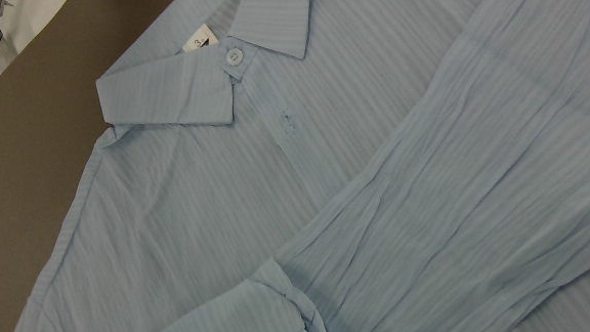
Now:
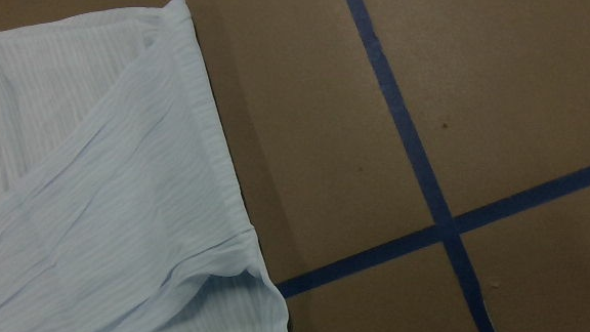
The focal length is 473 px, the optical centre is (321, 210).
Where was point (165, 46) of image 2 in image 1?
out of view
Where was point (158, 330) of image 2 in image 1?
out of view
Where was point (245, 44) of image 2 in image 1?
out of view
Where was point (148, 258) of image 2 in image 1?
out of view
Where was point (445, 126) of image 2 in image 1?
out of view
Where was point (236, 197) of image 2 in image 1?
out of view
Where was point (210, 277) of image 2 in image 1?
out of view
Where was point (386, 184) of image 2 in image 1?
out of view
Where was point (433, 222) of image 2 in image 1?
out of view
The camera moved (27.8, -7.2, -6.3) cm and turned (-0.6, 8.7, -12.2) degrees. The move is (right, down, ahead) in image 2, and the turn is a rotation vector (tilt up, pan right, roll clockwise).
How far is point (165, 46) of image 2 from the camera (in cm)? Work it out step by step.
Same point in image 1: out of view, so can't triangulate
Estimated depth ~ 32.5 cm
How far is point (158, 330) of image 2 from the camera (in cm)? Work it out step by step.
Same point in image 1: out of view, so can't triangulate
Estimated depth ~ 28.9 cm
